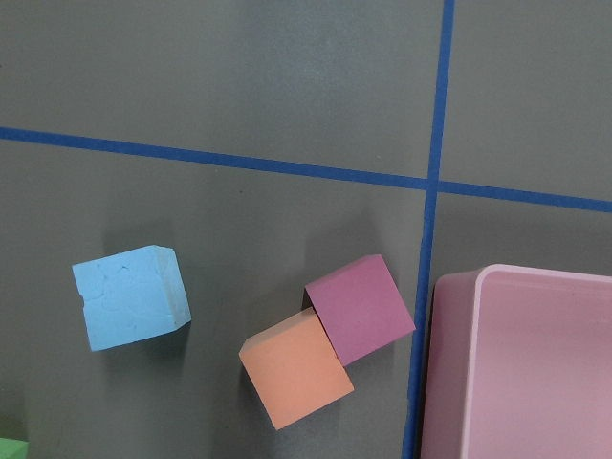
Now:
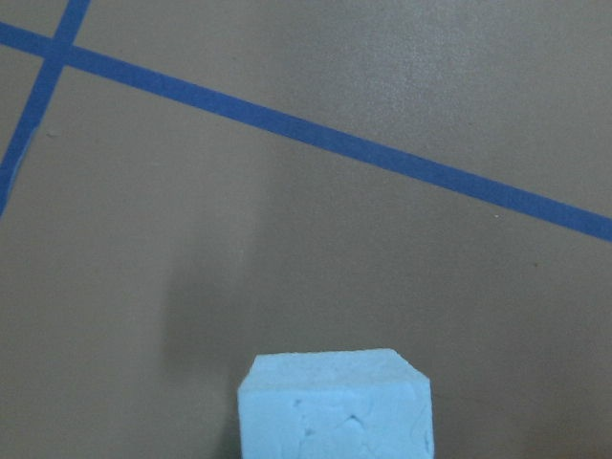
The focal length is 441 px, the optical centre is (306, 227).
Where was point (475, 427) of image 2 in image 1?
[223, 278]
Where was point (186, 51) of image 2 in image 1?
[36, 116]
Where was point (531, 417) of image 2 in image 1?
[250, 267]
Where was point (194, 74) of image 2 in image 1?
[43, 127]
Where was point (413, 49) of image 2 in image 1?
[158, 92]
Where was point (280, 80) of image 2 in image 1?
[90, 122]
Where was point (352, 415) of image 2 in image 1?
[123, 266]
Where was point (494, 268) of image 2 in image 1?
[219, 197]
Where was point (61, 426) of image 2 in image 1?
[9, 323]
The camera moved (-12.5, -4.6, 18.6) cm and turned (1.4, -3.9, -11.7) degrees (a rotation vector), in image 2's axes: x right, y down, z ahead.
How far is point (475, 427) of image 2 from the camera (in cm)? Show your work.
Same point in image 1: (223, 278)
Lens distortion: small
With the camera's turn undone = (223, 278) rotated by (-1.4, 3.9, 11.7) degrees = (244, 274)
Shift in x = 244 - 475 = -231 px
Pixels from centre = 244 - 306 = -62 px
Depth = (focal length · move right - pixels from centre · move ahead) / shift = (441 · (-12.5) - (-62) · 18.6) / (-231) = (-5512.5 - (-1153.2)) / (-231) = -4359.3 / (-231) = 18.9 cm
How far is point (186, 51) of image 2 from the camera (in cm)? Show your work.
Same point in image 1: (36, 116)
Lens distortion: small
With the camera's turn undone = (36, 116) rotated by (-1.4, 3.9, 11.7) degrees = (103, 84)
Shift in x = 103 - 186 = -83 px
Pixels from centre = 103 - 306 = -203 px
Depth = (focal length · move right - pixels from centre · move ahead) / shift = (441 · (-12.5) - (-203) · 18.6) / (-83) = (-5512.5 - (-3775.8)) / (-83) = -1736.7 / (-83) = 20.9 cm
